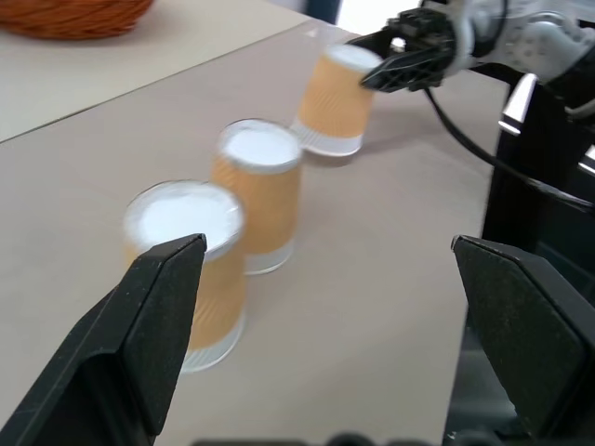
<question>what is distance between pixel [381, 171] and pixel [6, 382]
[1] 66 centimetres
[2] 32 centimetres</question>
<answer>2</answer>
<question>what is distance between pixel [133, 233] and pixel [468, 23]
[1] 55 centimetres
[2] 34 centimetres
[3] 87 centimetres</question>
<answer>2</answer>
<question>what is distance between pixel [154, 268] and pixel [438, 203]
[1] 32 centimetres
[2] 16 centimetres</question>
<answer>1</answer>
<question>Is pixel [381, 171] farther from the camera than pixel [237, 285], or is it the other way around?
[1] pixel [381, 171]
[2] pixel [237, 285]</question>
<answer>1</answer>
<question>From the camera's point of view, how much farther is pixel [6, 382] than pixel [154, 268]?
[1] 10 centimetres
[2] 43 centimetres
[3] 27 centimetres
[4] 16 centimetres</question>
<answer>1</answer>
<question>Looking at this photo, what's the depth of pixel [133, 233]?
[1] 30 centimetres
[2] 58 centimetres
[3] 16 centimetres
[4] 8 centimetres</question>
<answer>3</answer>
